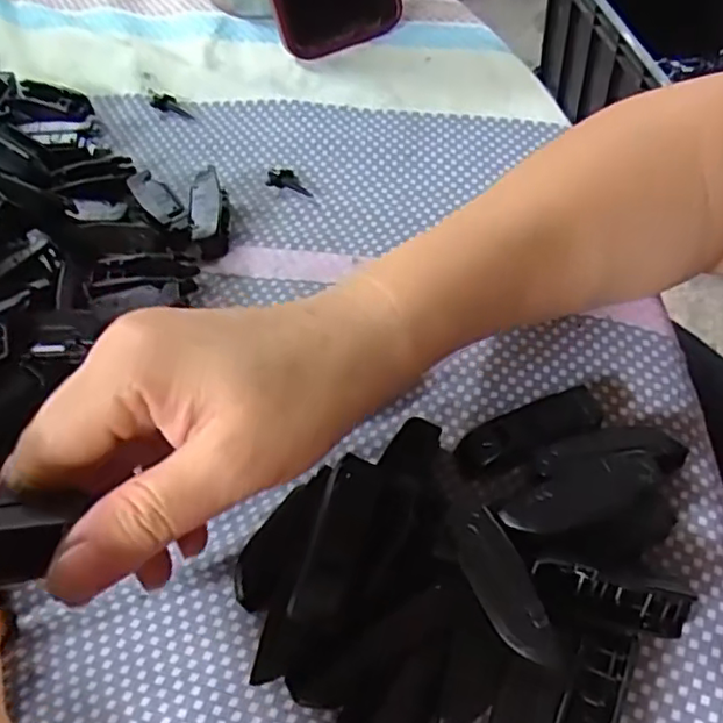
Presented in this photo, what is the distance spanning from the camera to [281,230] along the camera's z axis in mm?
355

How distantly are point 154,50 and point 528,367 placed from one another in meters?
0.31

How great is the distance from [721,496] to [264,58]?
13.57 inches

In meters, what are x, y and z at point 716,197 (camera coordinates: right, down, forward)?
(0.136, -0.063, 0.275)

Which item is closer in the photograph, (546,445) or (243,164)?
(546,445)

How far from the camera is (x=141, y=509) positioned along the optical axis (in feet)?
0.60

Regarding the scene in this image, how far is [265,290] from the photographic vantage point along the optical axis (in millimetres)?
333

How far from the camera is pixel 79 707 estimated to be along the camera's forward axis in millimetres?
240

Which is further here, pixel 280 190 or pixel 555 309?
pixel 280 190

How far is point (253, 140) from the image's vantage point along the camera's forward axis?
391mm

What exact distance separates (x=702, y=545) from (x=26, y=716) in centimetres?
23.8

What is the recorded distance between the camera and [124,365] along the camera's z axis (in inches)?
7.49

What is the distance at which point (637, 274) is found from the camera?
0.918 ft

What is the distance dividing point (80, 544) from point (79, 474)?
0.03 meters

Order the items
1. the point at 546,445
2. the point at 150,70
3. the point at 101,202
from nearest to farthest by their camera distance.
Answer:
the point at 546,445
the point at 101,202
the point at 150,70

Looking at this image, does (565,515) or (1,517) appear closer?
(1,517)

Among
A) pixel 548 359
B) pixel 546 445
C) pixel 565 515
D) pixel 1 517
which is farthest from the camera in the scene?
pixel 548 359

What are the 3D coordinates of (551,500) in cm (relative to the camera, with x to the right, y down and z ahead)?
(6.1, 4.5, 23.2)

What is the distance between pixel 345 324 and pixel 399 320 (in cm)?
1.8

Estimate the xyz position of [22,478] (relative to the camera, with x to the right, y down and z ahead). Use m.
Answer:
(-0.090, 0.031, 0.192)

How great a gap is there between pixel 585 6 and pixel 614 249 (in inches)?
50.21

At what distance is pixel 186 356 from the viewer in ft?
0.62

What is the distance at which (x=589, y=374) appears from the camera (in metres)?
0.29
